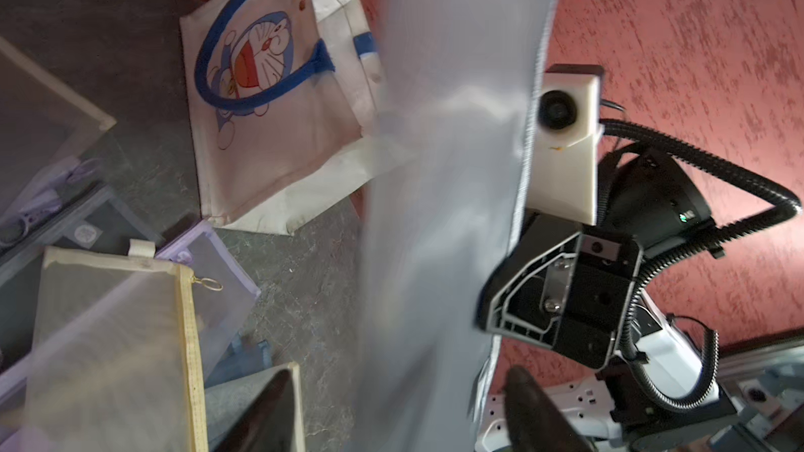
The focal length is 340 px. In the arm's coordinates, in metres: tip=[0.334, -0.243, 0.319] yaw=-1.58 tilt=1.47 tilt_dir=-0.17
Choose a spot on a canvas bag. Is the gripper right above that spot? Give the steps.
Canvas bag: at (278, 43)
Going straight down, the gripper lands: below the image
Error right in the image ~ -0.062 m
Error up in the image ~ 0.373 m
Image right, in the arm's axes = (cos(yaw), sin(yaw)) = (cos(-1.58), sin(-1.58)) = (-0.009, -1.000)
Image up, in the arm's axes = (-sin(yaw), cos(yaw)) = (1.000, -0.009)
Move = error right * image right + error up * image up = -0.062 * (-0.009, -1.000) + 0.373 * (1.000, -0.009) = (0.374, 0.059) m
Goal = tip + move = (0.334, -0.243) + (0.374, 0.059) = (0.708, -0.184) m
Length of the move = sqrt(0.374**2 + 0.059**2) = 0.379 m
Lined up (within 0.02 m)? 0.379 >= 0.02, so no
